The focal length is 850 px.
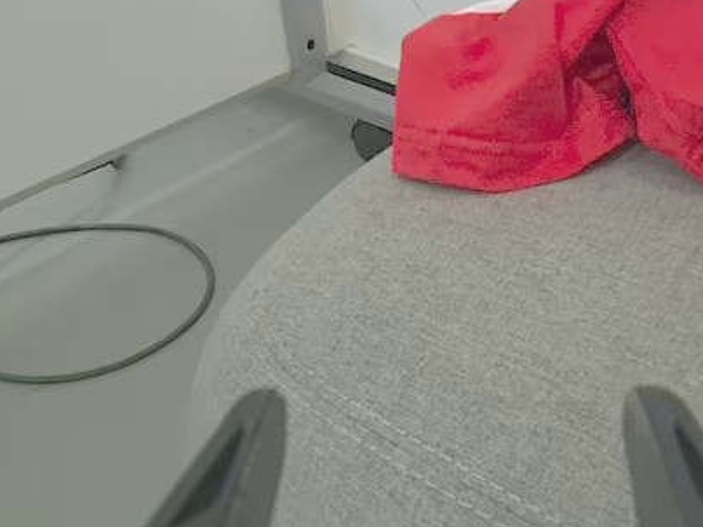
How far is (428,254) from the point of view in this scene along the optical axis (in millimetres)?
293

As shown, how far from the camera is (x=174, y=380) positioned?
73.3cm

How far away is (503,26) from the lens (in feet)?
1.054

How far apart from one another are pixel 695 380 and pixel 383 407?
3.67 inches

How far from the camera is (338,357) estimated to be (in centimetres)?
27.7

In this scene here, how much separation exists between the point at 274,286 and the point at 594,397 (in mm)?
130

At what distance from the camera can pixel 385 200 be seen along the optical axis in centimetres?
32.6

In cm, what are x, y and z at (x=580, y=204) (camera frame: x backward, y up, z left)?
(-29.4, 2.1, -8.0)

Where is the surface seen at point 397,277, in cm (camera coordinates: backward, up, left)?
(-29.0, -0.5, -1.6)

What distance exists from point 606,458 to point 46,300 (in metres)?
0.729

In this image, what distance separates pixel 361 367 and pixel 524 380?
2.14 inches

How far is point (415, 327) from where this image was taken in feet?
0.891

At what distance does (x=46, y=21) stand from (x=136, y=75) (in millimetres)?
100

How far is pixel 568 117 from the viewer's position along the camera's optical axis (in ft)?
1.013

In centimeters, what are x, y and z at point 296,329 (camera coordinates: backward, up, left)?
(-29.2, -2.3, 1.9)

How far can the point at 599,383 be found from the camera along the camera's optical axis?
0.236 metres

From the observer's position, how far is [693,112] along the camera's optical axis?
27.4cm

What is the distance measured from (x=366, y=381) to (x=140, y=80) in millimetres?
685
